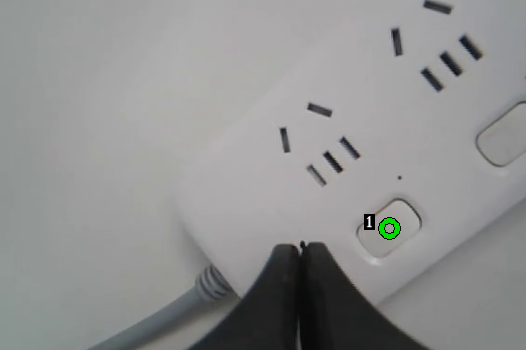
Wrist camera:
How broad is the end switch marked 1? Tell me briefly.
Around 0.011 m, I'd say.
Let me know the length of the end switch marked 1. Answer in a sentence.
That's around 0.018 m.
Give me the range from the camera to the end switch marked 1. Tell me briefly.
Roughly 0.127 m from the viewpoint.
